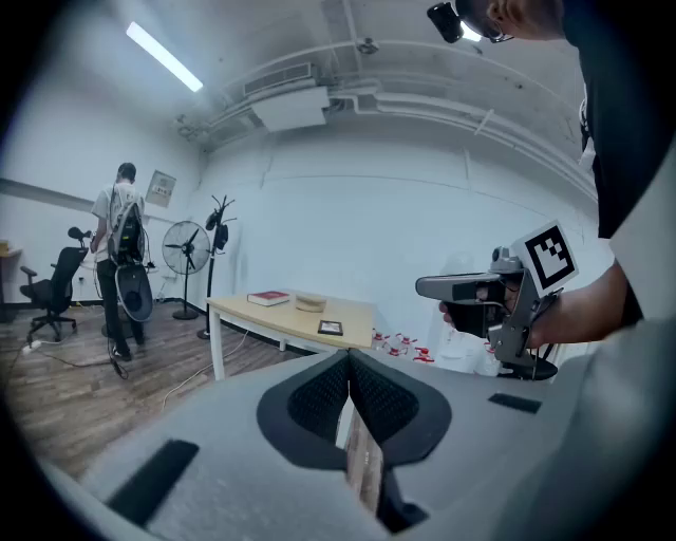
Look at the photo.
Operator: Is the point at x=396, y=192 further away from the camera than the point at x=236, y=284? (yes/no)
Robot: No.
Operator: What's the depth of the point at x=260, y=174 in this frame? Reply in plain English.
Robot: It's 6.4 feet away.
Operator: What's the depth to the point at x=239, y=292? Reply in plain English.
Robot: It's roughly 6.4 feet from the lens.
